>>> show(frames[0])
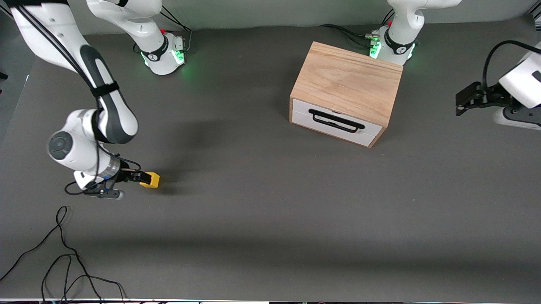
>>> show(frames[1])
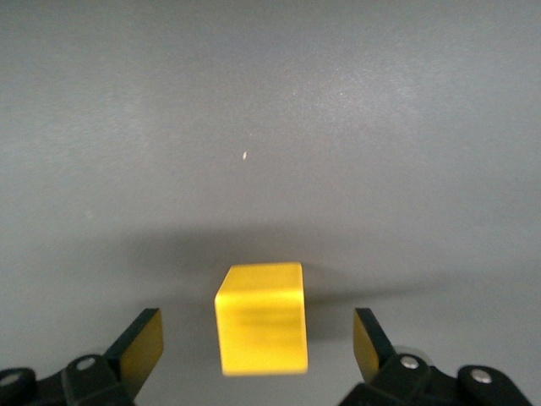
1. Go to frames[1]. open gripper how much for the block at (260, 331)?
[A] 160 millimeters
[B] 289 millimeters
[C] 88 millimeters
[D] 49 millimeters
[D]
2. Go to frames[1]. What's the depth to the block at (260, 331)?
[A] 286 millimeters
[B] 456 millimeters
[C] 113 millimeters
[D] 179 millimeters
[D]
